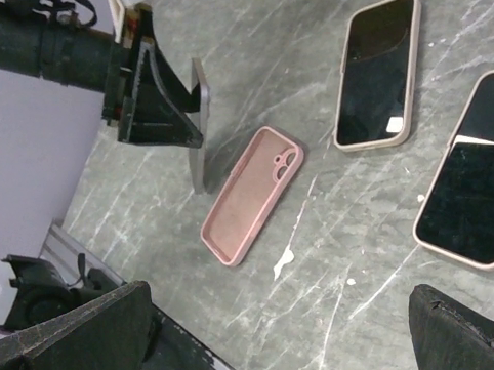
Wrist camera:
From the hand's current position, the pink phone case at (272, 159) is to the left.
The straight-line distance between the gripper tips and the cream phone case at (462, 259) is two hundred twenty-four millimetres.
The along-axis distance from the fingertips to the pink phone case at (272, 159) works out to two hundred ninety-nine millimetres.
